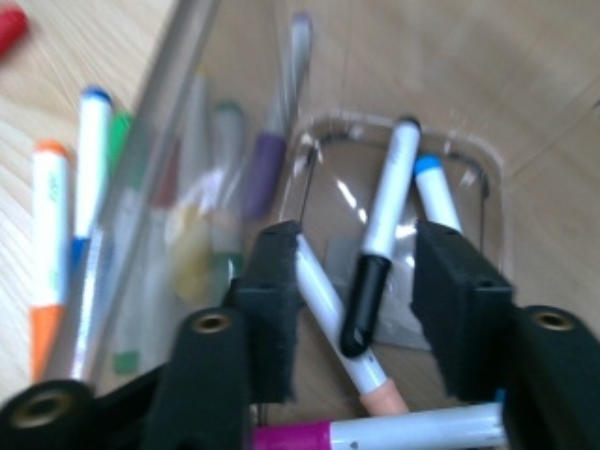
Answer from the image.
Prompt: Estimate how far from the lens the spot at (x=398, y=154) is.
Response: 21.8 cm.

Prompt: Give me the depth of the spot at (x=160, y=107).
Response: 9.3 cm.

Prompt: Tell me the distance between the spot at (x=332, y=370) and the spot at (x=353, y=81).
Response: 16.8 cm.

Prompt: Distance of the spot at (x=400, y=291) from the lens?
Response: 20.8 cm.

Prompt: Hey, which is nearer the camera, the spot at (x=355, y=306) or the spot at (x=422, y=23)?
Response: The spot at (x=355, y=306).

